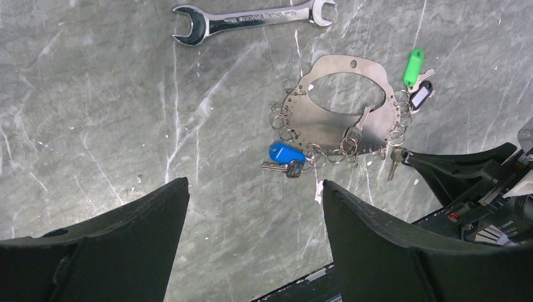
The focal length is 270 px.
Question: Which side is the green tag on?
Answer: right

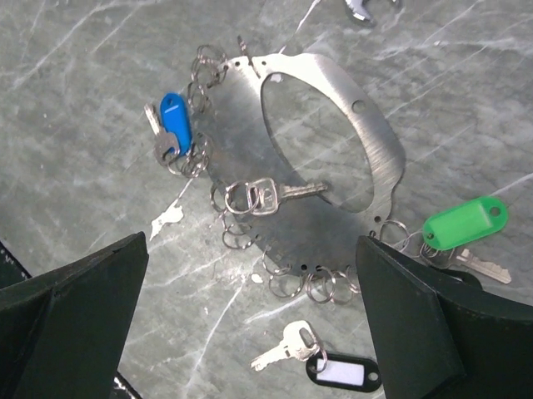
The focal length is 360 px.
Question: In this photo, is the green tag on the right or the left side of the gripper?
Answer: right

